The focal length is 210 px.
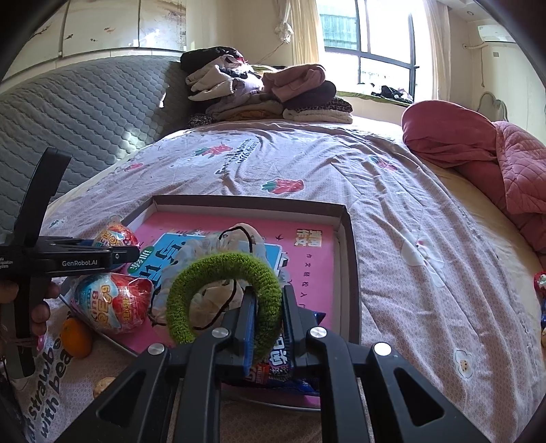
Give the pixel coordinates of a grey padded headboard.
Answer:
(75, 112)

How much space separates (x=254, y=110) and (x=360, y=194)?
1.012 meters

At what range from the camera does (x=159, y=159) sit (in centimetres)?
54.2

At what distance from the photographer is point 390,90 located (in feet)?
6.502

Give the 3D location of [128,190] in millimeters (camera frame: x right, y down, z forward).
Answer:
(-329, -111, 396)

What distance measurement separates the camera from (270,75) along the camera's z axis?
2.990 feet

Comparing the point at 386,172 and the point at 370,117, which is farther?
the point at 370,117

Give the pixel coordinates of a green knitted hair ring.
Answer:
(222,293)

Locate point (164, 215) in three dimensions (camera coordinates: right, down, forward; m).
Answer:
(-0.170, -0.036, 0.304)

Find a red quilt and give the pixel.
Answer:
[478, 150]

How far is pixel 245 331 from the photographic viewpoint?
3.15 inches

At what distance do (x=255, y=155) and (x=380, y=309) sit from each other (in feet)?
1.432

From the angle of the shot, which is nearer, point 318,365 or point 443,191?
point 318,365

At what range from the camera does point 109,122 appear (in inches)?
23.87

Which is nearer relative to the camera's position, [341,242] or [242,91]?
[341,242]

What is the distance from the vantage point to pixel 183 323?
11.4cm

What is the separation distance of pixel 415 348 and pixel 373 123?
1312 mm

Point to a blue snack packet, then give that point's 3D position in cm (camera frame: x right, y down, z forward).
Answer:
(283, 371), at (0.8, 7.9, 10.6)

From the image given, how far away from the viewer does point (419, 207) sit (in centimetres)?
29.9

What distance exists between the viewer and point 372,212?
0.288 metres

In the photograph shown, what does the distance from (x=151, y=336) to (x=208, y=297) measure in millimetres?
73
